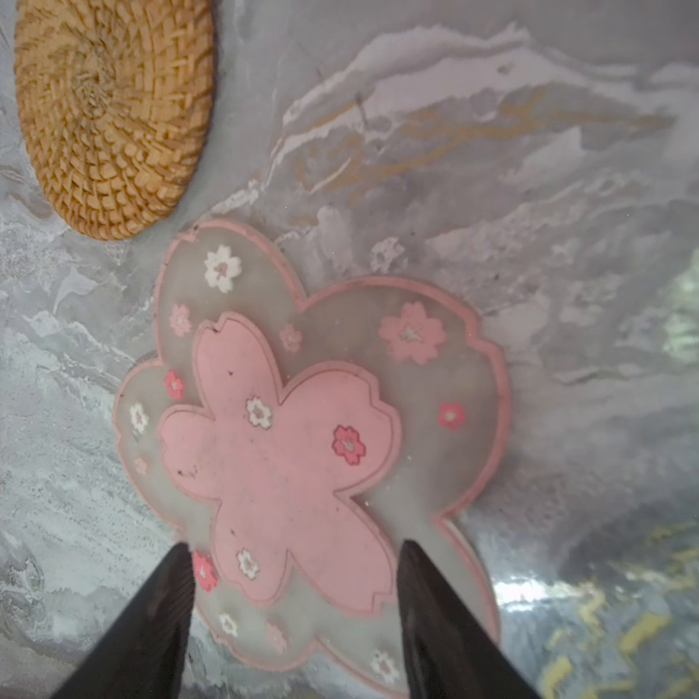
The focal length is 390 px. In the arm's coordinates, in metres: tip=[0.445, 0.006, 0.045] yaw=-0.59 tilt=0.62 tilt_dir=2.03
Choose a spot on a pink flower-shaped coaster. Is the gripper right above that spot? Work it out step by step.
Pink flower-shaped coaster: pixel (314, 420)
Going straight down, the gripper lands at: (339, 503)
Gap right in the image ≈ -0.009 m
Gap up in the image ≈ 0.023 m
Image right, in the arm's axes = (cos(yaw), sin(yaw)) = (cos(-0.59), sin(-0.59)) = (0.831, -0.556)
Image up, in the arm's axes = (-sin(yaw), cos(yaw)) = (0.556, 0.831)
Move = gap right × image right + gap up × image up = -0.009 × (0.831, -0.556) + 0.023 × (0.556, 0.831) = (0.005, 0.024) m
Goal = tip + move = (0.445, 0.006) + (0.005, 0.024) = (0.450, 0.030) m
Distance to move = √(0.005² + 0.024²) = 0.025 m
Lined up (within 0.02 m)? 0.025 ≥ 0.02, so no
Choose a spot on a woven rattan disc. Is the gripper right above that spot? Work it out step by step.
Woven rattan disc: pixel (116, 62)
Going straight down, the gripper lands at: (339, 503)
Gap right in the image ≈ -0.082 m
Gap up in the image ≈ 0.129 m
Image right, in the arm's axes = (cos(yaw), sin(yaw)) = (cos(-0.59), sin(-0.59)) = (0.831, -0.556)
Image up, in the arm's axes = (-sin(yaw), cos(yaw)) = (0.556, 0.831)
Move = gap right × image right + gap up × image up = -0.082 × (0.831, -0.556) + 0.129 × (0.556, 0.831) = (0.004, 0.153) m
Goal = tip + move = (0.445, 0.006) + (0.004, 0.153) = (0.449, 0.159) m
Distance to move = √(0.004² + 0.153²) = 0.153 m
Lined up (within 0.02 m)? 0.153 ≥ 0.02, so no
